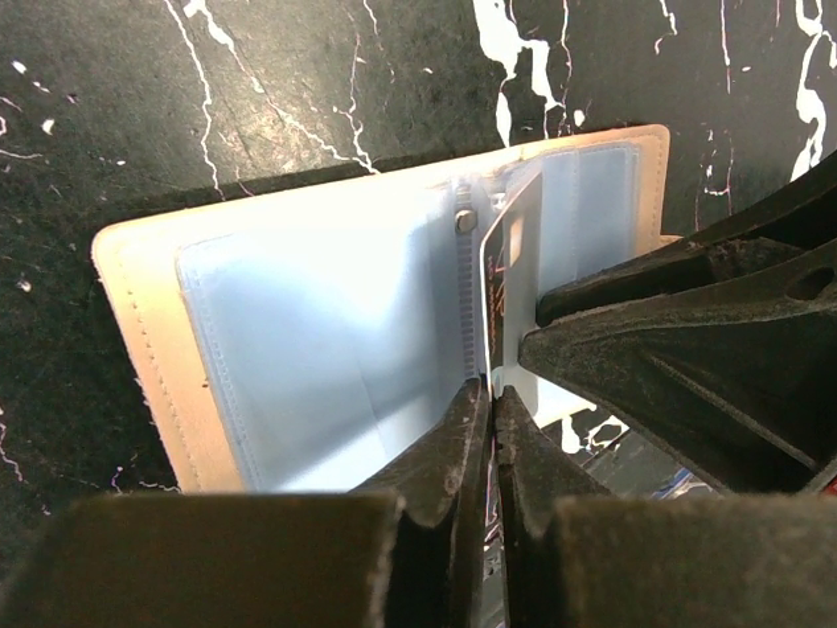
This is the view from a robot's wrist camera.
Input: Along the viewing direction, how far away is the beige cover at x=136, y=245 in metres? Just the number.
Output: 0.107
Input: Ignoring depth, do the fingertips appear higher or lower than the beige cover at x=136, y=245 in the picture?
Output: lower
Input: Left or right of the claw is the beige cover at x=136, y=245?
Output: left
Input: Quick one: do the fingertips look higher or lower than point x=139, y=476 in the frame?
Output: higher
